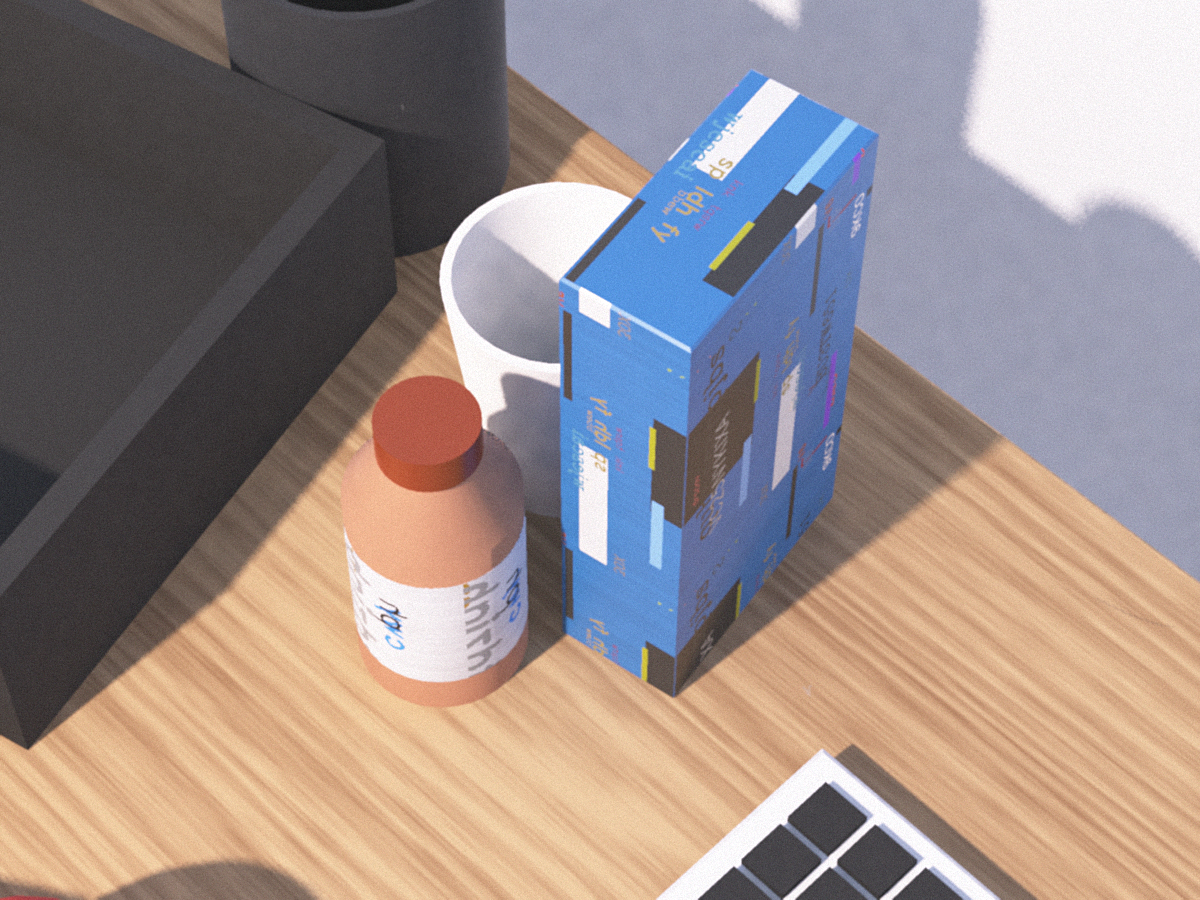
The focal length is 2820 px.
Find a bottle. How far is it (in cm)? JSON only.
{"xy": [436, 547], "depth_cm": 77.3}
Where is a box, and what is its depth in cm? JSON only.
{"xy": [708, 376], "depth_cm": 72.1}
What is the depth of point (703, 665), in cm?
84.7
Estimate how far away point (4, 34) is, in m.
0.921
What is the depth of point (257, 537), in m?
0.873
